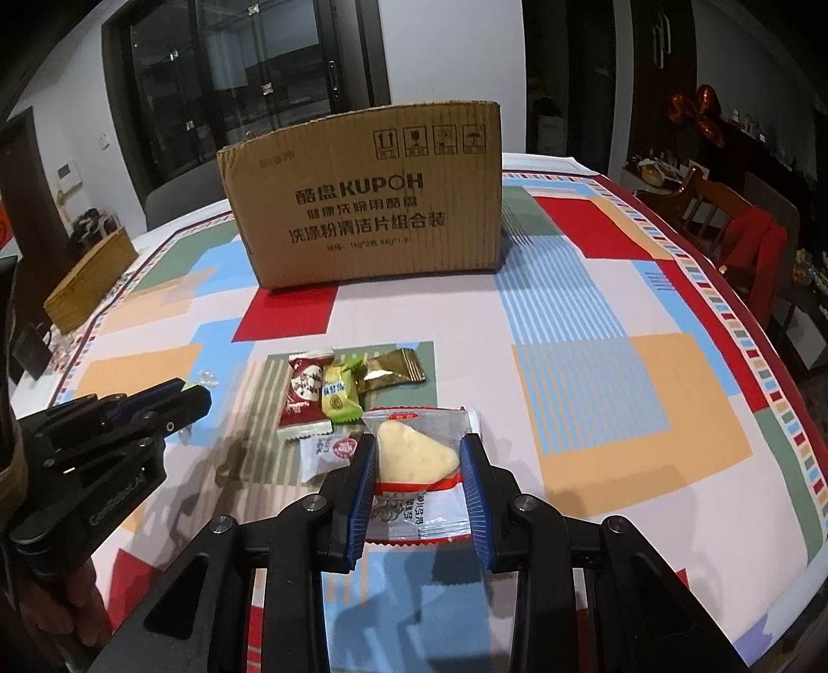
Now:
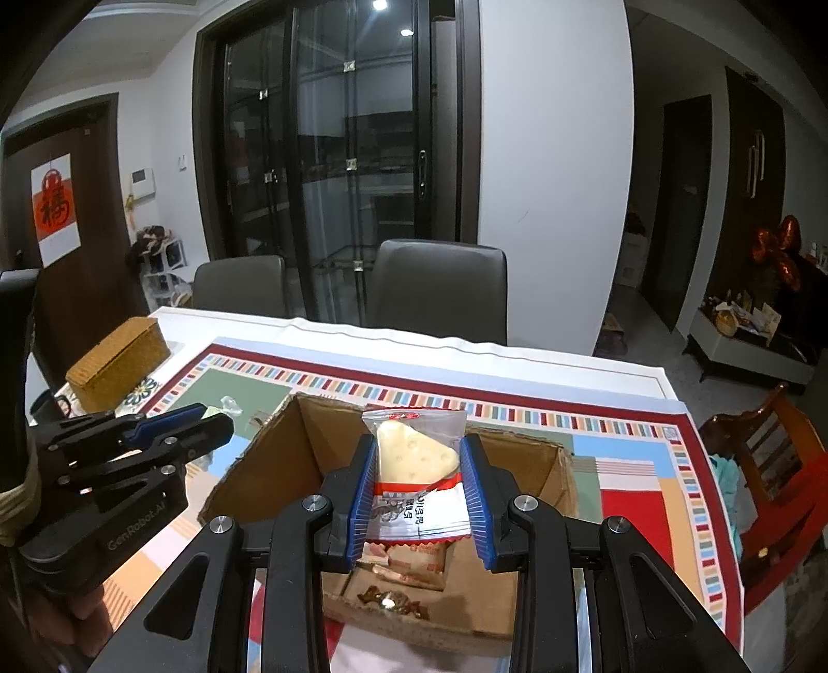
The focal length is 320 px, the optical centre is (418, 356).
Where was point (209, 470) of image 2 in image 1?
[196, 273]
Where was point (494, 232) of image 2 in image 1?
hidden
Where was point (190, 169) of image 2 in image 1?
[113, 143]
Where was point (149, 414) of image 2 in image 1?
[130, 287]
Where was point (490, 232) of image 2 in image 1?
hidden
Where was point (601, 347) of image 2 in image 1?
hidden
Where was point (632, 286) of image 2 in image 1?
hidden
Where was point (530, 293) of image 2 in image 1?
hidden
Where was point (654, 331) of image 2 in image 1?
hidden
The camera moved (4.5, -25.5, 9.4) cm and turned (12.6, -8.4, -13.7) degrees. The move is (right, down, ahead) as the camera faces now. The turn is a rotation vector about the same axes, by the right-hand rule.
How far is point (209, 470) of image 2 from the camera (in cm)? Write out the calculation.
Same point in image 1: (196, 273)
Lens distortion: too large to triangulate
Depth ≈ 34.5 cm
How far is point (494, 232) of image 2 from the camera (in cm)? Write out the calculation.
Same point in image 1: hidden, so can't triangulate
Depth ≈ 115.8 cm
